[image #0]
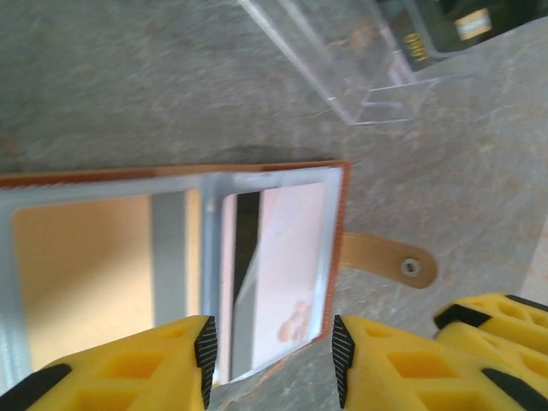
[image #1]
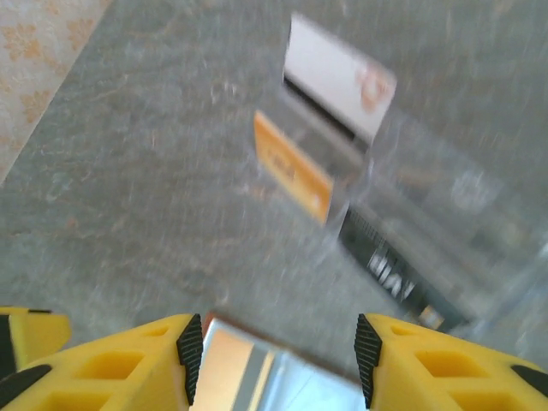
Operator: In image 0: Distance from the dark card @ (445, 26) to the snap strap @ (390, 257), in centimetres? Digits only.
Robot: 10.9
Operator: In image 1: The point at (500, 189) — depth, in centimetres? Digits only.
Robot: 23.8
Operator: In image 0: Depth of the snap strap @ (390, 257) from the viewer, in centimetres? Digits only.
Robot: 17.8
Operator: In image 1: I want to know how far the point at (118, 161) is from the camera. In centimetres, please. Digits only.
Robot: 39.1
